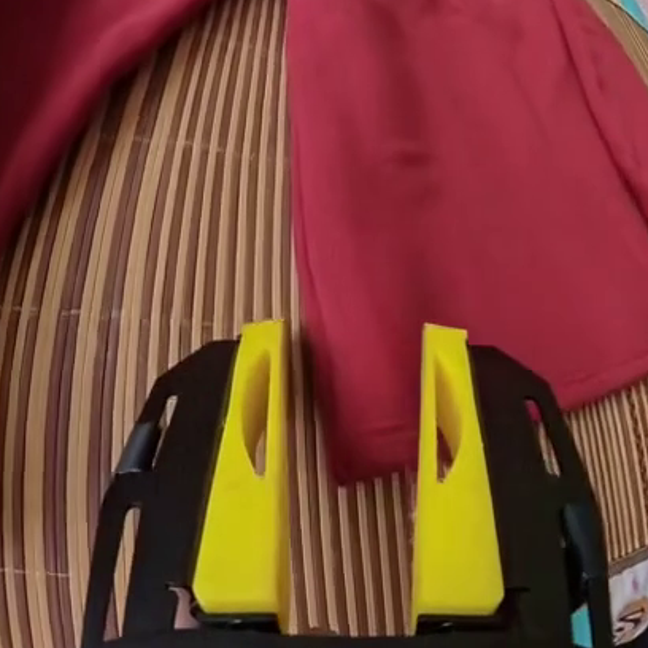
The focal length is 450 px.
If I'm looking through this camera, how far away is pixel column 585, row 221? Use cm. 27.4 cm
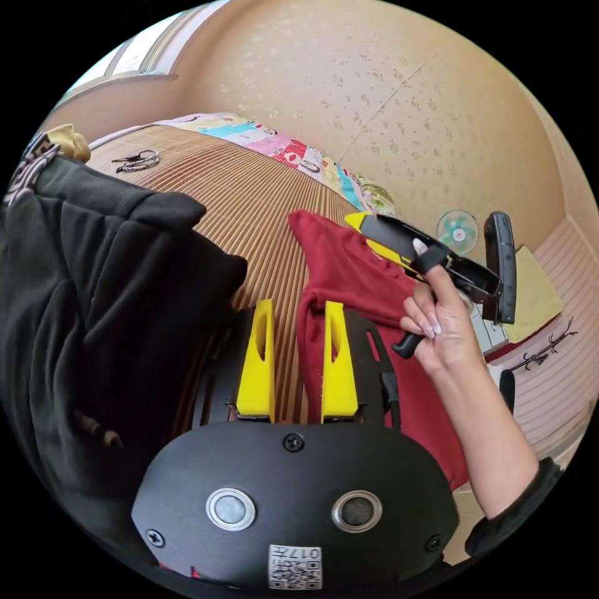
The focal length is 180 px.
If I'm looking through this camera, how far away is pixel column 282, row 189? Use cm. 36.9 cm
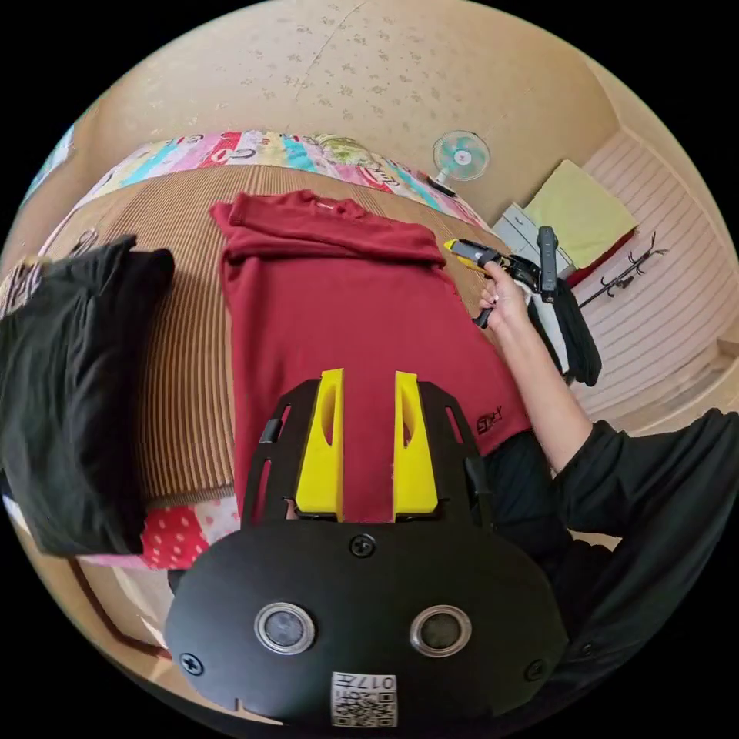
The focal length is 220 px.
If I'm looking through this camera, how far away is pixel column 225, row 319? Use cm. 23.3 cm
